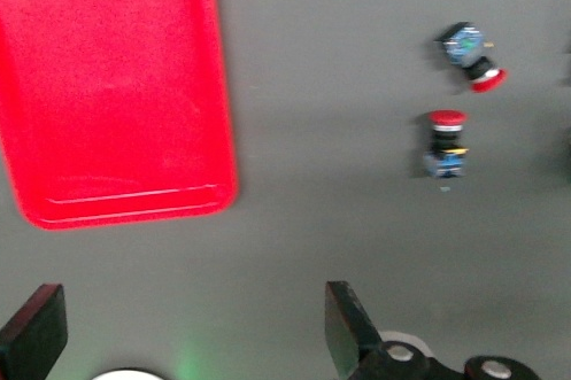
1. After going 0.2 m forward, am I still short of the red tray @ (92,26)?
Yes.
2. To center the gripper on the red tray, go left or right? Answer in a sentence.
Pretty sure it's left.
3. In image space from the wrist cam, does the gripper go up or down toward the red tray? Answer in a sentence.
The gripper should go up.
